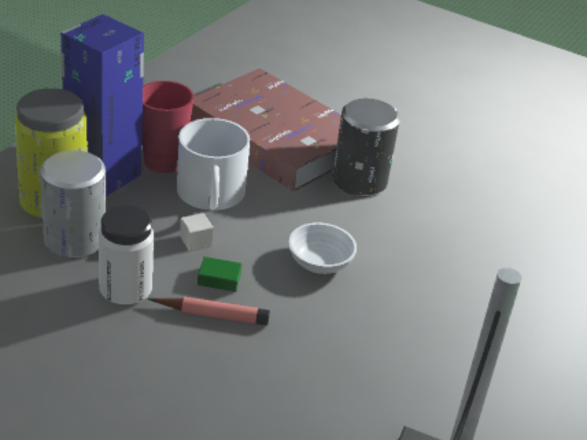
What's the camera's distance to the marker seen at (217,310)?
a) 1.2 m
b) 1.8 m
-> a
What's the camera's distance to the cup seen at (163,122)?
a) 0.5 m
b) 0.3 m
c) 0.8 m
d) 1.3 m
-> d
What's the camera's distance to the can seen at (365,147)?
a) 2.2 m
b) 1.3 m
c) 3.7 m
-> b
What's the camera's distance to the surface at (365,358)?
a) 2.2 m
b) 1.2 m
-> b
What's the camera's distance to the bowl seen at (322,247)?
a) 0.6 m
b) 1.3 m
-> b
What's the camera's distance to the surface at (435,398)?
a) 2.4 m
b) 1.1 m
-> b
